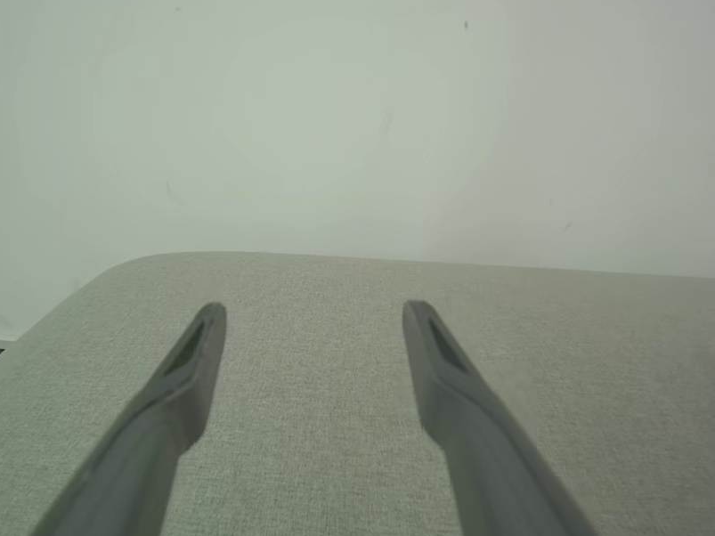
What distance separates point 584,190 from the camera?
The camera is 0.646 m from point 584,190.

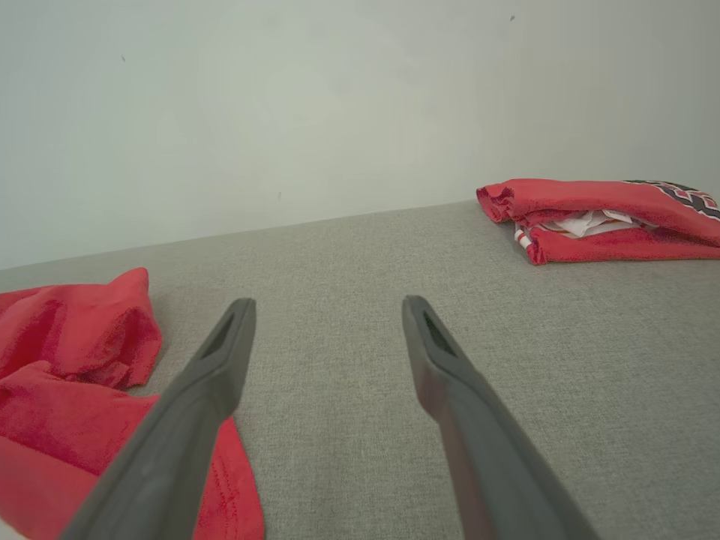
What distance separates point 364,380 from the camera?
The camera is 0.229 m from point 364,380.

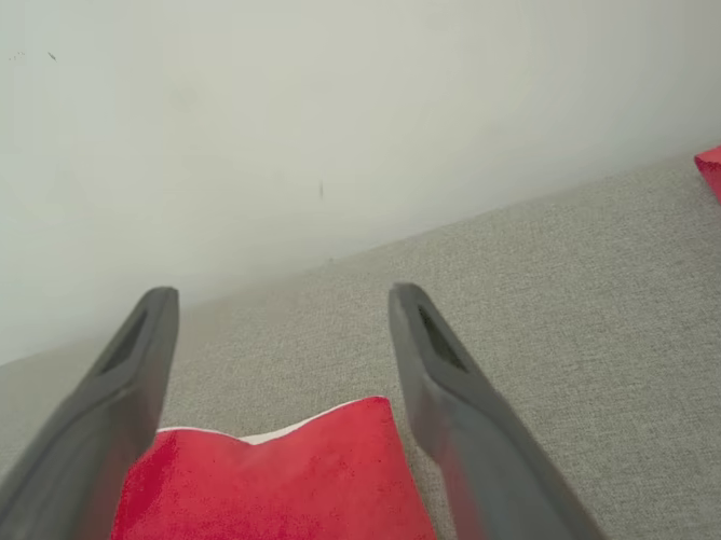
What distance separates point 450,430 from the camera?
The camera is 0.080 m from point 450,430.

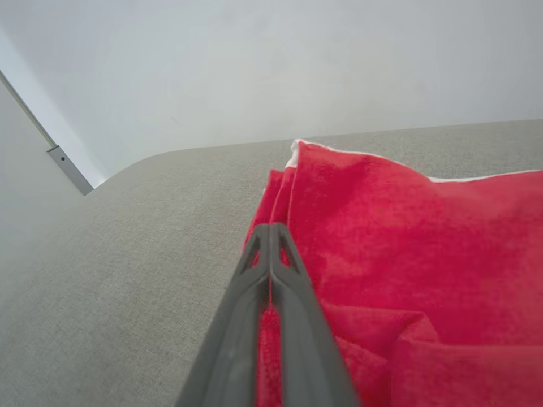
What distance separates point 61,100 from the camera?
The camera is 0.938 m from point 61,100.

